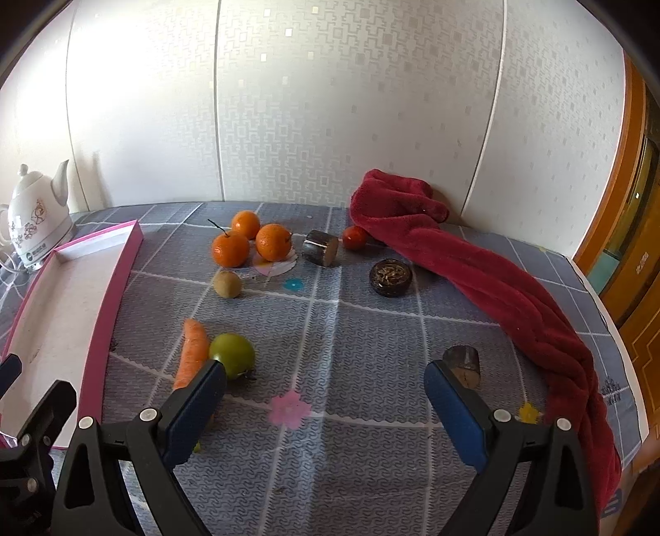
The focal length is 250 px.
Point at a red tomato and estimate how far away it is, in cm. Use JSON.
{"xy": [355, 237], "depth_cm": 28.3}
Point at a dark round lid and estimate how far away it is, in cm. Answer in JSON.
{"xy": [390, 277], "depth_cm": 23.6}
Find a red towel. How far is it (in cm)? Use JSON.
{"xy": [495, 280], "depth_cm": 21.5}
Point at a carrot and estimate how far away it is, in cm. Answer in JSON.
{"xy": [192, 353], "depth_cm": 16.0}
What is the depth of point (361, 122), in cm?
28.9
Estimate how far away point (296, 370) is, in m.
0.184
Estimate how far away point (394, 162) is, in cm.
32.4
